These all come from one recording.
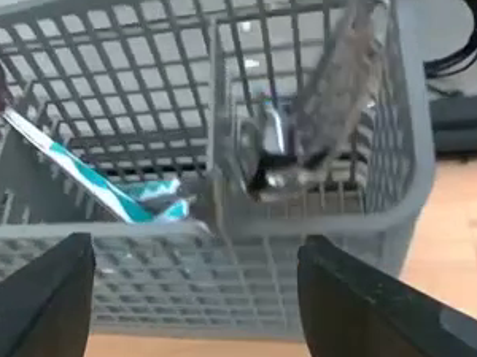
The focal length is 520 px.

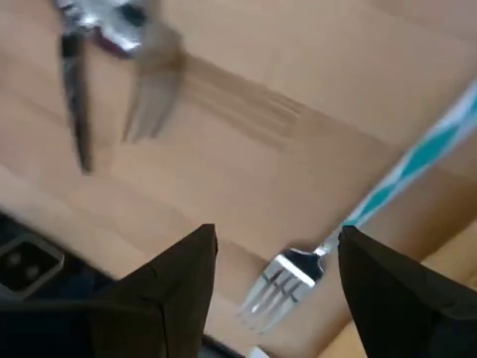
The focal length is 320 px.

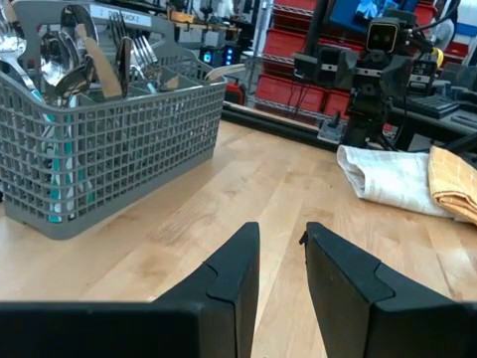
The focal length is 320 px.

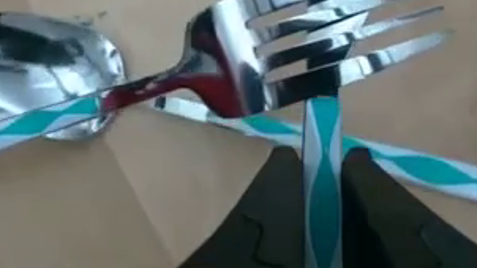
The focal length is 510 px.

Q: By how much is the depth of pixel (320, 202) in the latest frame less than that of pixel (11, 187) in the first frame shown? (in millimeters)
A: 123
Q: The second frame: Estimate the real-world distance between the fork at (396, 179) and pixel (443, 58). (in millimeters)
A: 52
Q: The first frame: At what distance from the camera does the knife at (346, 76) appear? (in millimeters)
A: 177
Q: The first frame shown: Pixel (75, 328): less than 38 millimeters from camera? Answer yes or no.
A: no
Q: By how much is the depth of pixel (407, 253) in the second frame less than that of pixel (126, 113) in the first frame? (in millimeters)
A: 84
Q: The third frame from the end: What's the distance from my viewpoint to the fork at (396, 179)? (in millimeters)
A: 145
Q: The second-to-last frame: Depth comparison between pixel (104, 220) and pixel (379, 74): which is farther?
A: pixel (379, 74)
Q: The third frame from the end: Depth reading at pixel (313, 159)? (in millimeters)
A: 159
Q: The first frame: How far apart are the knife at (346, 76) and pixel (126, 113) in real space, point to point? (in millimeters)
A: 109
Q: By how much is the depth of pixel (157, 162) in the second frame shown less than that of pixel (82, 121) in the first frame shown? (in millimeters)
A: 53
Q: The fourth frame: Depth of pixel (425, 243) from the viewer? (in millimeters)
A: 68
